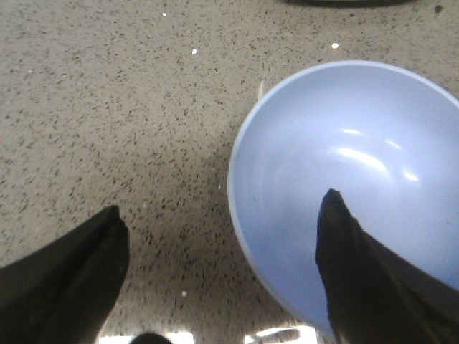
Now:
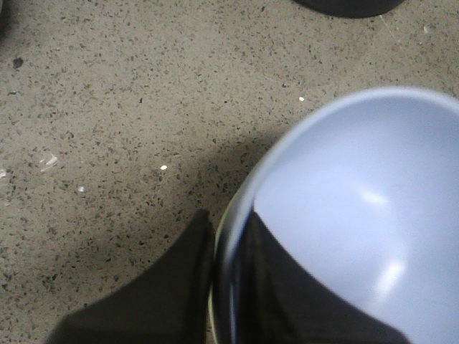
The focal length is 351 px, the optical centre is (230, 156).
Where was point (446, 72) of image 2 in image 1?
out of view
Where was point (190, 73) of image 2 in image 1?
out of view
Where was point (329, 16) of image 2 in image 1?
out of view
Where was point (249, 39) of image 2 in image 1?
out of view
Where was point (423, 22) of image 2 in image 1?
out of view
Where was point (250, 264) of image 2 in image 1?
on the gripper
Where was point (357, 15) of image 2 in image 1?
out of view
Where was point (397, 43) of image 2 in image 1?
out of view
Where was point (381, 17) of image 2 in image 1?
out of view
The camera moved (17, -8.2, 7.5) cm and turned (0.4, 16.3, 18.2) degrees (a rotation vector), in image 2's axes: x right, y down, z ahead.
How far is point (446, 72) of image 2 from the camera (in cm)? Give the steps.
In image 1: out of view, so can't triangulate
Depth by eye: about 28.5 cm
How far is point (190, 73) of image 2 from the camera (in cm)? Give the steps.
In image 1: out of view, so can't triangulate
Depth by eye: about 24.1 cm
